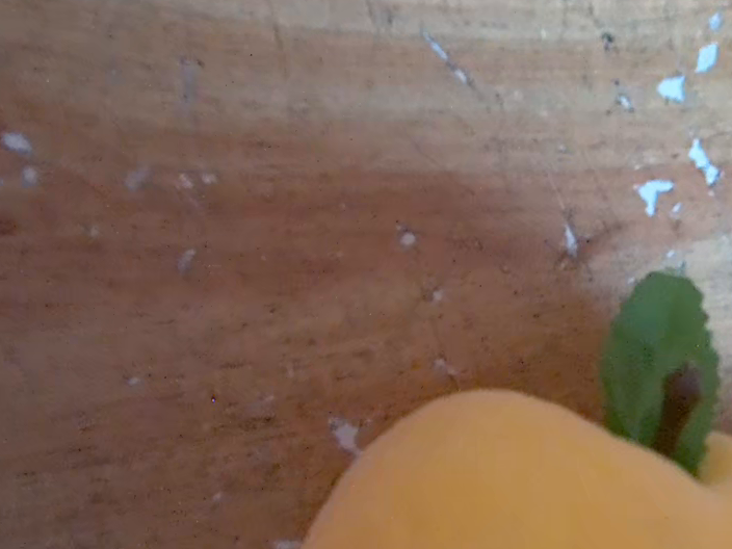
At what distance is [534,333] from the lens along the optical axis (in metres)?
0.113

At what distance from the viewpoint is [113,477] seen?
111 mm

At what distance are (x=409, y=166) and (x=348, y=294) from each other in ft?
0.067

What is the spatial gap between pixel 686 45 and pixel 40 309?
104 mm

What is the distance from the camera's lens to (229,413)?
111 millimetres

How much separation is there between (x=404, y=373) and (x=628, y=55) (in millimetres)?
61

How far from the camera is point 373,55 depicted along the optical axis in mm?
108

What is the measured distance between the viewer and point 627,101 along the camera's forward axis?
110 mm

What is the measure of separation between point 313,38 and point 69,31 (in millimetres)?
30

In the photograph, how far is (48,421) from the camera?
0.110 metres

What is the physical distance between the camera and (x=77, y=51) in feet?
0.348

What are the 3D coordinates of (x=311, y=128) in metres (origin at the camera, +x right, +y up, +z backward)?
(-0.006, 0.020, -0.108)

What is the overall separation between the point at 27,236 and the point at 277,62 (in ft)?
0.128

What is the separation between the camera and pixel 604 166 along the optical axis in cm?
11.1

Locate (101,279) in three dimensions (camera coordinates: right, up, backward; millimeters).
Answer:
(-34, -1, -109)

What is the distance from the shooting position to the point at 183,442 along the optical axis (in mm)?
111

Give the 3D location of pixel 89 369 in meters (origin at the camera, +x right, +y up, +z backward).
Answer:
(-0.036, -0.013, -0.110)
